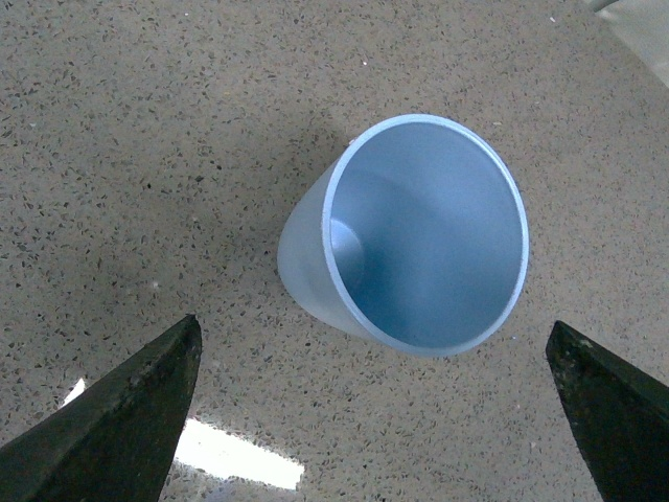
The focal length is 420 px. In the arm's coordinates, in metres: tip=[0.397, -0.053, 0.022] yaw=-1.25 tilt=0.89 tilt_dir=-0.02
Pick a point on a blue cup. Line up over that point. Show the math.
Blue cup: pixel (405, 245)
Going straight down, the gripper lands at: (255, 364)
Gap right in the picture ≈ 0.059 m
Gap up in the picture ≈ 0.057 m
Picture right, in the arm's axes = (cos(yaw), sin(yaw)) = (cos(-1.25), sin(-1.25)) = (0.315, -0.949)
Picture up, in the arm's axes = (-sin(yaw), cos(yaw)) = (0.949, 0.315)
Move = gap right · picture right + gap up · picture up = 0.059 · (0.315, -0.949) + 0.057 · (0.949, 0.315) = (0.073, -0.038) m
Goal = tip + move = (0.397, -0.053) + (0.073, -0.038) = (0.470, -0.091) m
Length of the move = √(0.073² + (-0.038)²) = 0.082 m
Lined up already (within 0.02 m)? 0.082 ≥ 0.02, so no
